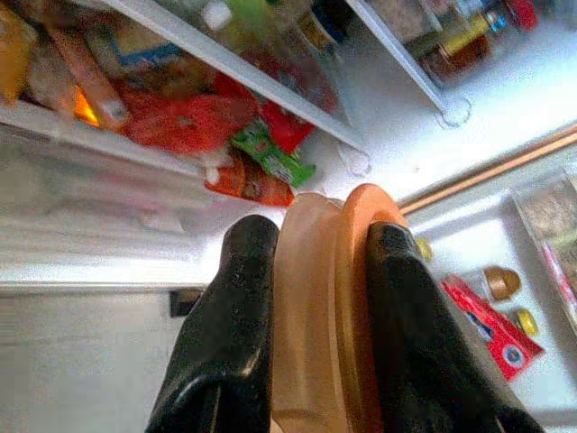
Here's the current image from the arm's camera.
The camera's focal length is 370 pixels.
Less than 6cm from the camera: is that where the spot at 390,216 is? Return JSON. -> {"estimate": false}
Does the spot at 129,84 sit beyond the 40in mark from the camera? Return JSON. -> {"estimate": false}
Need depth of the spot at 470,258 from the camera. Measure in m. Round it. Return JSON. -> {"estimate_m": 0.52}
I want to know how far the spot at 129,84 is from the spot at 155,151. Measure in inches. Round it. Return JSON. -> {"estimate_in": 4}
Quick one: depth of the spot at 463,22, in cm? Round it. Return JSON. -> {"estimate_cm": 50}
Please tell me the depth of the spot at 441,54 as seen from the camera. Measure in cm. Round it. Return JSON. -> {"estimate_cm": 54}
